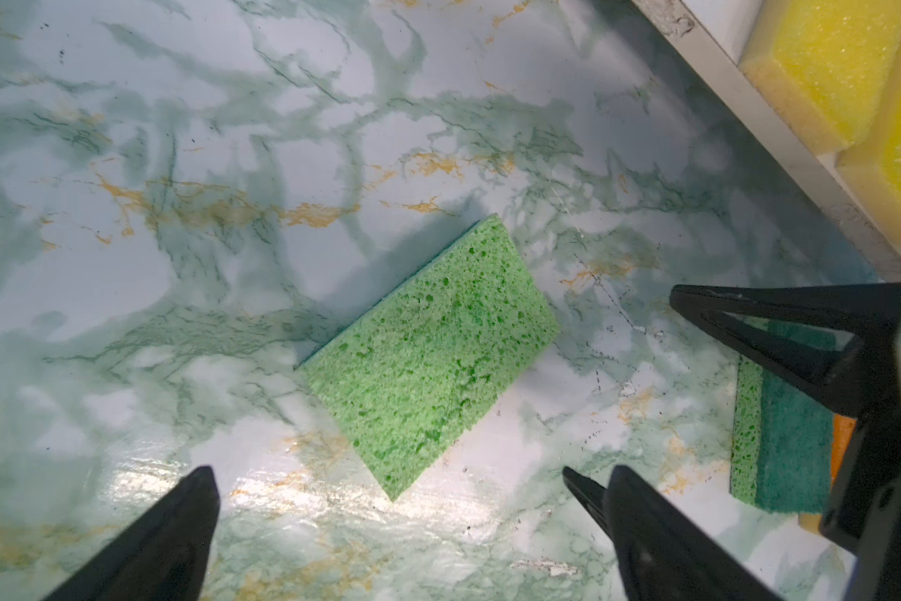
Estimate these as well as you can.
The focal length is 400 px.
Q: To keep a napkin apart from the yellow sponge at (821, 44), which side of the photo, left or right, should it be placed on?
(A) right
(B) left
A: B
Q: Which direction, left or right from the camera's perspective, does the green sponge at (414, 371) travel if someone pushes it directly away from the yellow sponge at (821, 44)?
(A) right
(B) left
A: B
